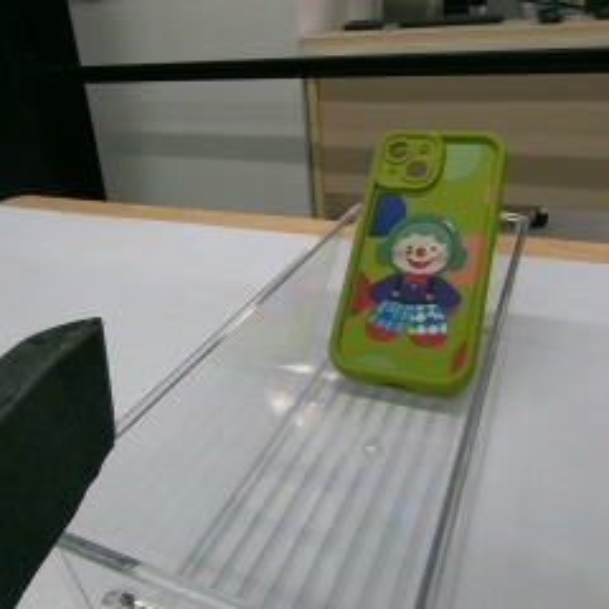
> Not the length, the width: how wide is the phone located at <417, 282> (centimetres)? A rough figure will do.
8 centimetres.
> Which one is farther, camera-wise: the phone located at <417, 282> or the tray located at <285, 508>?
The phone.
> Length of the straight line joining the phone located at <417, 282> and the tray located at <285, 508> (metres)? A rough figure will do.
0.13 metres.
